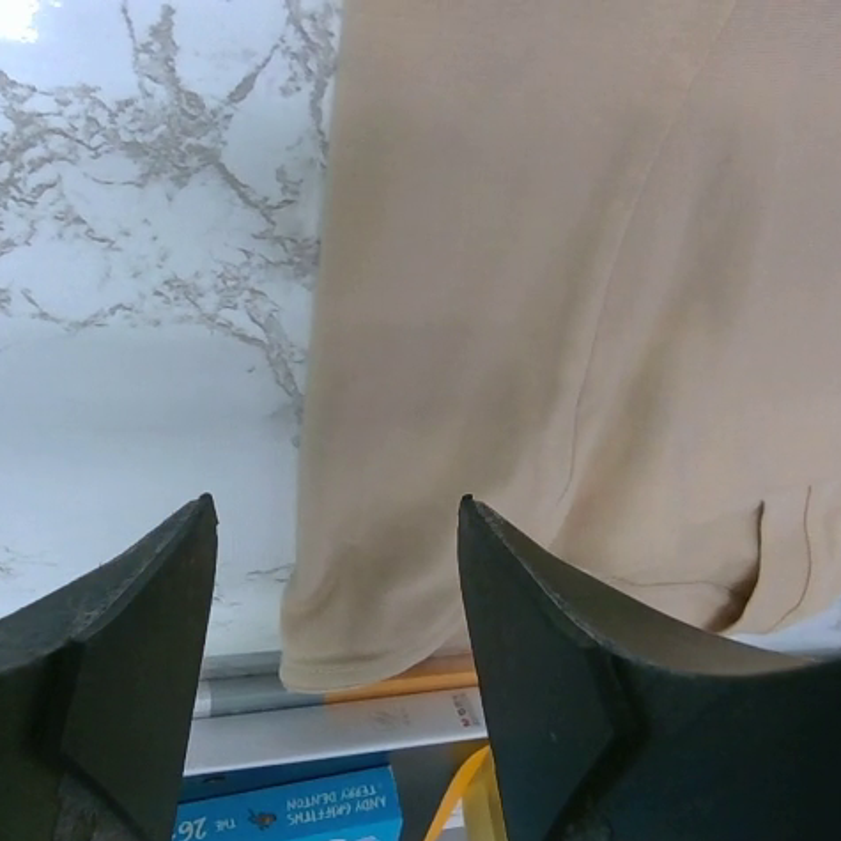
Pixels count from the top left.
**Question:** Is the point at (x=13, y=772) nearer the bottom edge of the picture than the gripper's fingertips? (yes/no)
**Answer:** yes

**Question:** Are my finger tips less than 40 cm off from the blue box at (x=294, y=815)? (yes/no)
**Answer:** yes

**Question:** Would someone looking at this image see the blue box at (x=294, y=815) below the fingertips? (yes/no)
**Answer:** yes

